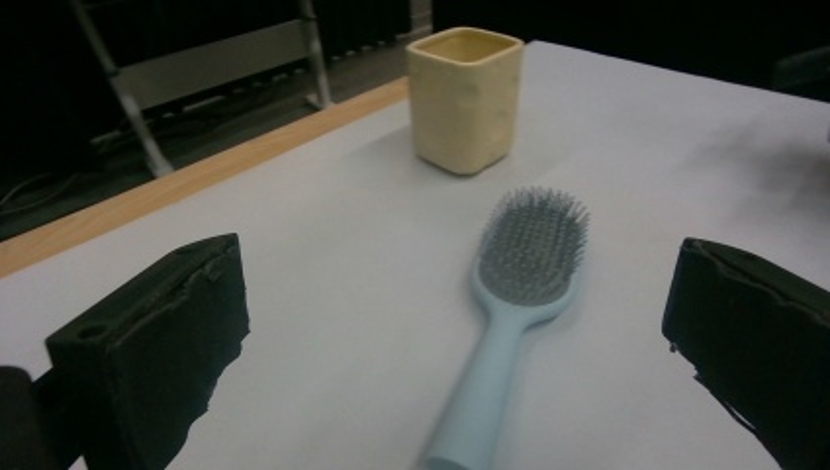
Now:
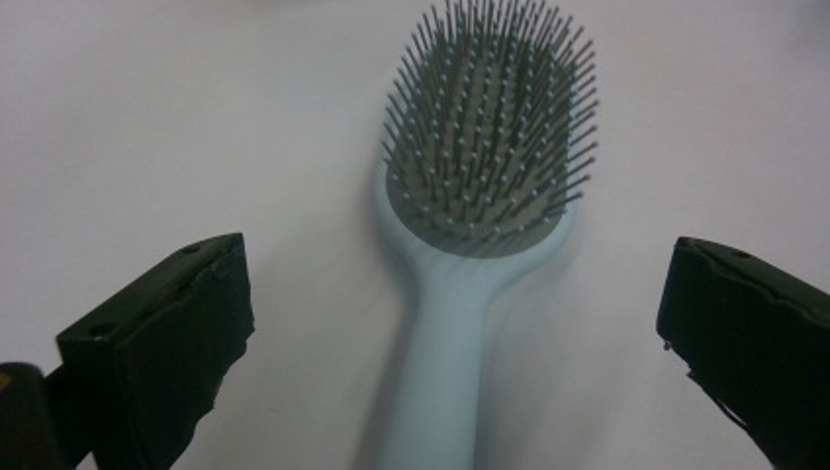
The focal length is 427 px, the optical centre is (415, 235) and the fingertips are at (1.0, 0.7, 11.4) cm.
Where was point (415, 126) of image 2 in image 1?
[496, 241]
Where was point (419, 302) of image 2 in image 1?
[487, 330]
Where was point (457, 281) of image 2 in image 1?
[507, 316]
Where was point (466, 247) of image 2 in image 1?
[515, 300]
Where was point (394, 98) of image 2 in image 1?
[486, 230]
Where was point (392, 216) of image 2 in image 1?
[479, 282]
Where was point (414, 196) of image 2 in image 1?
[490, 270]
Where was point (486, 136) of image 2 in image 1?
[529, 249]
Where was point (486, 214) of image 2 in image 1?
[526, 284]
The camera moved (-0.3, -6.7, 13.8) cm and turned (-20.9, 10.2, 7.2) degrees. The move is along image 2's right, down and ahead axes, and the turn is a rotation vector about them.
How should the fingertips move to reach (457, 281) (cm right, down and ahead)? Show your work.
Same point in image 1: (507, 316)
Lens distortion: small
With the camera's turn undone = (507, 316) rotated by (20.9, -10.2, -7.2) degrees = (428, 151)
Parallax in y = 151 - 281 = -130 px
Pixels from centre = 151 - 235 = -84 px
Depth = (focal length × move down - pixels from centre × move ahead) / parallax = (427 × (-6.7) - (-84) × 13.8) / (-130) = (-2860.9 - (-1159.2)) / (-130) = -1701.7 / (-130) = 13.1 cm
Right of the camera = (x - centre x) × depth / focal length = (457 - 415) × 13.1 / 427 = 1.3 cm
Down from the camera = (y - centre y) × depth / focal length = (281 - 235) × 13.1 / 427 = 1.4 cm
Offset = (right, down, depth) - fingertips = (1.3, 1.4, 13.1) - (1.0, 0.7, 11.4) = (0.3, 0.7, 1.7) cm
Between the fingers? maybe
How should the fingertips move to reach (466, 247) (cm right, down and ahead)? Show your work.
Same point in image 1: (515, 300)
Lens distortion: small
With the camera's turn undone = (515, 300) rotated by (20.9, -10.2, -7.2) degrees = (435, 134)
Parallax in y = 134 - 247 = -113 px
Pixels from centre = 134 - 235 = -101 px
Depth = (focal length × move down - pixels from centre × move ahead) / parallax = (427 × (-6.7) - (-101) × 13.8) / (-113) = (-2860.9 - (-1393.8)) / (-113) = -1467.1 / (-113) = 13.0 cm
Right of the camera = (x - centre x) × depth / focal length = (466 - 415) × 13.0 / 427 = 1.6 cm
Down from the camera = (y - centre y) × depth / focal length = (247 - 235) × 13.0 / 427 = 0.4 cm
Offset = (right, down, depth) - fingertips = (1.6, 0.4, 13.0) - (1.0, 0.7, 11.4) = (0.6, -0.3, 1.6) cm
Between the fingers? no
